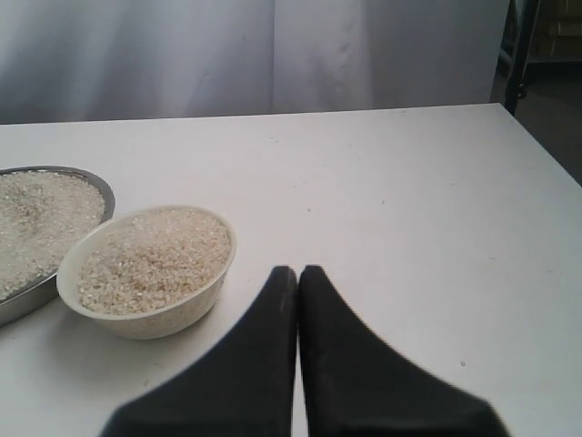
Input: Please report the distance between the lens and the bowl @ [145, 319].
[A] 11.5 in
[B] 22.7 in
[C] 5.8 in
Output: A
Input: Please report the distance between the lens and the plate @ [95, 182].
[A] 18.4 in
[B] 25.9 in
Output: A
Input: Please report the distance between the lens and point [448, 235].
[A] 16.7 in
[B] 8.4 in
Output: A
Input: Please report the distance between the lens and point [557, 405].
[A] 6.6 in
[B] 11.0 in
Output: B
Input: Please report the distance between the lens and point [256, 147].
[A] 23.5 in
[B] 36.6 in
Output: A
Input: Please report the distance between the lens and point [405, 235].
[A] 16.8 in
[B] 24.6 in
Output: A
